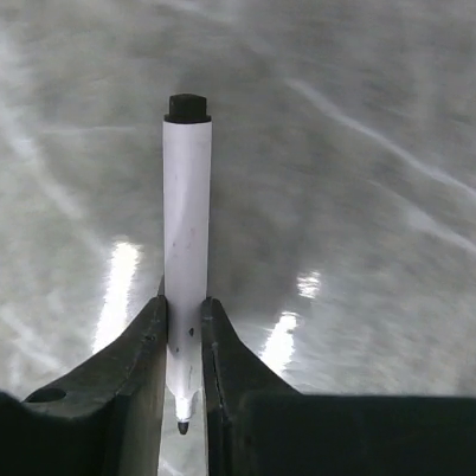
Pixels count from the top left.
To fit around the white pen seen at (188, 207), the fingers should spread 1.2 cm.
